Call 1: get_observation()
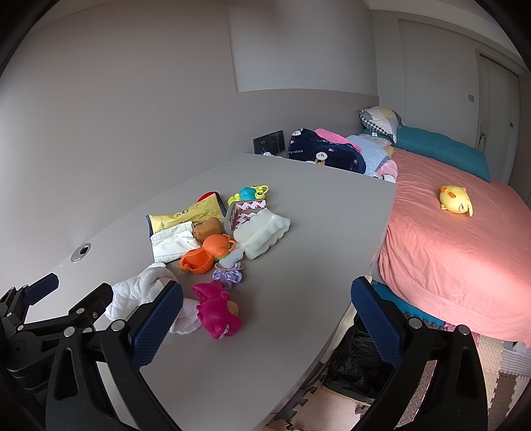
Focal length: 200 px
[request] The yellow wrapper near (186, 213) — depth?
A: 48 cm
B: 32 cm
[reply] B
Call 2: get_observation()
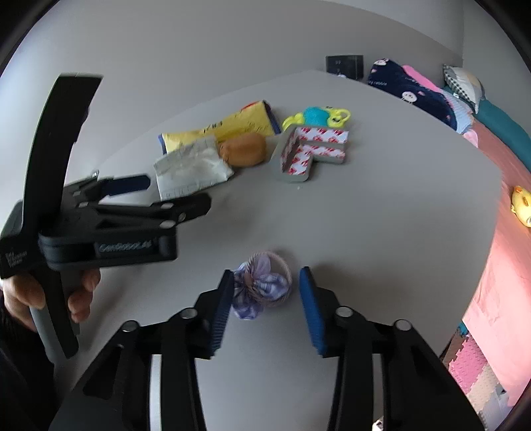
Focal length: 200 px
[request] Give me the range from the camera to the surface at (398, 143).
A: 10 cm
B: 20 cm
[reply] B
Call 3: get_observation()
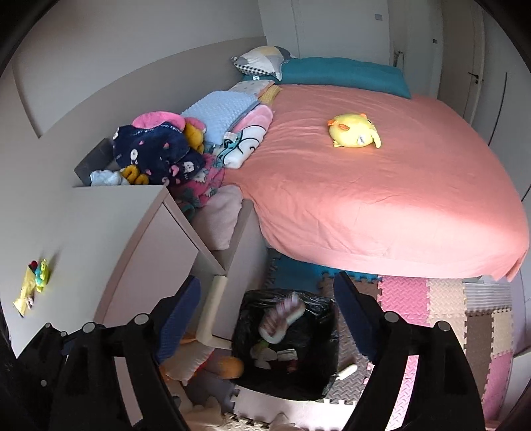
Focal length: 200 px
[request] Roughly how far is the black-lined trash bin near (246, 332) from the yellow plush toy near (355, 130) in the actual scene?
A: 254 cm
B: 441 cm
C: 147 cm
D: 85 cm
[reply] D
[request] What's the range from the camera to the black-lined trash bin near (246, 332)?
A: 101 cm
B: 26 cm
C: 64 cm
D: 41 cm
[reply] C
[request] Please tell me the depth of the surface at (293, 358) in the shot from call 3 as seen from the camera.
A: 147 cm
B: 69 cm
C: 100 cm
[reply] B
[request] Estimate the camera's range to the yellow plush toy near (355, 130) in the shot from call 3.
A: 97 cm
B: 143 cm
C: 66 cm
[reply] C
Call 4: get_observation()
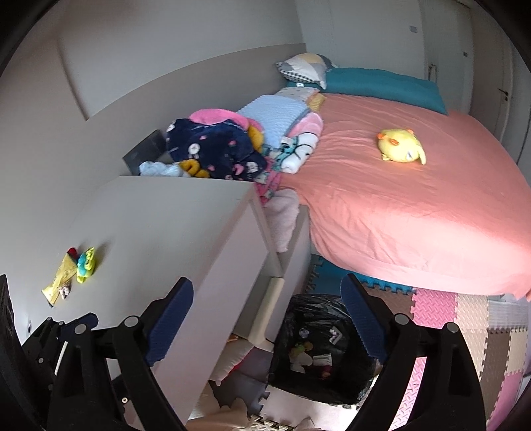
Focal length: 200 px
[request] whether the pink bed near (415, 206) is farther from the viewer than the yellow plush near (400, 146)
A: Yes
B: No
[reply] B
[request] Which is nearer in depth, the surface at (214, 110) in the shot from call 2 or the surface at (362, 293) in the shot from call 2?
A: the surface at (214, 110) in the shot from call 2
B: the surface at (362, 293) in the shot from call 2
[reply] B
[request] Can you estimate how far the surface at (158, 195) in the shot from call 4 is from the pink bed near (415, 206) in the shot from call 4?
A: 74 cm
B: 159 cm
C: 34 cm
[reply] A
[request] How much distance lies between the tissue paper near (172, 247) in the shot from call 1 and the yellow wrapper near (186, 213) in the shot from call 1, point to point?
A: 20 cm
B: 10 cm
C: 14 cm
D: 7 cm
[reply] D
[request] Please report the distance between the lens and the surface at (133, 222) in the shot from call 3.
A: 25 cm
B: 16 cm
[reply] A
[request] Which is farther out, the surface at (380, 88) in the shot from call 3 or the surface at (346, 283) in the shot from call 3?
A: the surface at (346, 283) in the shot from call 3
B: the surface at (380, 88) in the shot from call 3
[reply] B
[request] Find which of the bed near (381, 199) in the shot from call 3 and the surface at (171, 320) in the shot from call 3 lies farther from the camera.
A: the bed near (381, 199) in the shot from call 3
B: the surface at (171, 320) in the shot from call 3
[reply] A
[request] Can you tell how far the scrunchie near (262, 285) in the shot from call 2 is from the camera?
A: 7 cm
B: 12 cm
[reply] B
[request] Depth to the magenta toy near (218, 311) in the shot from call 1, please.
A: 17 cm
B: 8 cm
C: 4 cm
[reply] A
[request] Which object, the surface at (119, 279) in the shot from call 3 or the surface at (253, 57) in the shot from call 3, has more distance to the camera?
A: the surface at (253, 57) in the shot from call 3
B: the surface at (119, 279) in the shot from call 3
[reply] A
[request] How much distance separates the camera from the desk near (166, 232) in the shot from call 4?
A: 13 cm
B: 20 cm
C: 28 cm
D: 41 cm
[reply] C
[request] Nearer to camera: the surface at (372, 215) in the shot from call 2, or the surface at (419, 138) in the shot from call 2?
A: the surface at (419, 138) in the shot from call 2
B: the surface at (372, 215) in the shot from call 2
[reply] B
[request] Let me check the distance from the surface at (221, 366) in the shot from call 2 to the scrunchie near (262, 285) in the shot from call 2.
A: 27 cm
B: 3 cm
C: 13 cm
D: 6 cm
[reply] D
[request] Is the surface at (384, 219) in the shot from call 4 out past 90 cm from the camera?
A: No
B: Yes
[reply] A
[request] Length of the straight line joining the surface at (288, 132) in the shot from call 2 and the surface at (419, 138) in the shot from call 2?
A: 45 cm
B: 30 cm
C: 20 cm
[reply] C
